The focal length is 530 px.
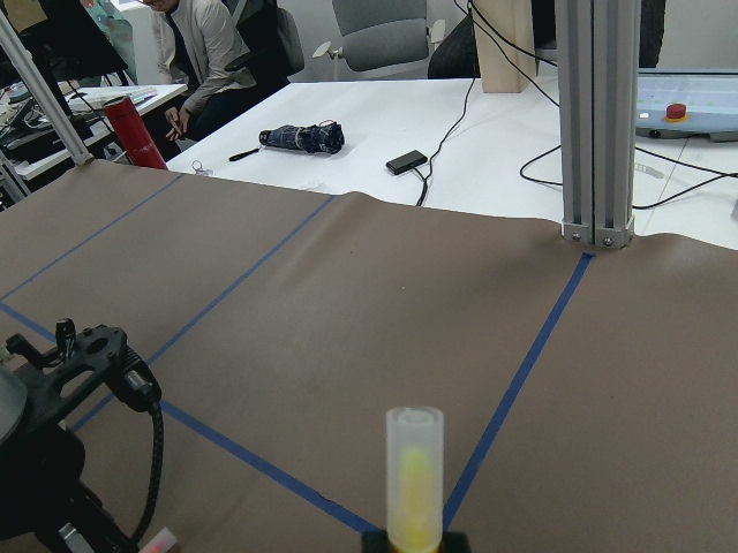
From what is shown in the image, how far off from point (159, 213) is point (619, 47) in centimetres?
77.7

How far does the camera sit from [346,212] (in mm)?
772

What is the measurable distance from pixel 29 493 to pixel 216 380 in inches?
10.35

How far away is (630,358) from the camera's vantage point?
1.500 feet

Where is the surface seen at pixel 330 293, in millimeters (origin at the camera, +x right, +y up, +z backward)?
(-47, -22, -638)

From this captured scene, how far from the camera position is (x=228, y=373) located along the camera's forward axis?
0.576m

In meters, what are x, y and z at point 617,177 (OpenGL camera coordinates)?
(0.239, 0.093, -0.513)

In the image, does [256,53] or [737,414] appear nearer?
[737,414]

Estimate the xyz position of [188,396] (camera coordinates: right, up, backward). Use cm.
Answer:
(-19.2, -13.0, -56.6)

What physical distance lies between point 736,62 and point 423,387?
2.234m

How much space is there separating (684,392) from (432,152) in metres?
0.760

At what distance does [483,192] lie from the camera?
921 mm

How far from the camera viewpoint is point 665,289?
0.504m

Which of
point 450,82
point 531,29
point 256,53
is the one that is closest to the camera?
point 531,29

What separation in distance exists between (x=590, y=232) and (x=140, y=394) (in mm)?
461

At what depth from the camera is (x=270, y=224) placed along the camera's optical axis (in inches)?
31.93

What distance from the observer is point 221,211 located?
887 mm

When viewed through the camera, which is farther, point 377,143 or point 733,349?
point 377,143

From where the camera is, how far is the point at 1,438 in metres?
0.296

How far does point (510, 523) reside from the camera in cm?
37.8

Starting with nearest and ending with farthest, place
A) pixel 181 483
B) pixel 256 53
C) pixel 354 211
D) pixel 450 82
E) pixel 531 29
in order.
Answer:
pixel 181 483 < pixel 354 211 < pixel 531 29 < pixel 450 82 < pixel 256 53

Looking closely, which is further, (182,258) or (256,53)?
(256,53)

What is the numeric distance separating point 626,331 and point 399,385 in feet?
0.696
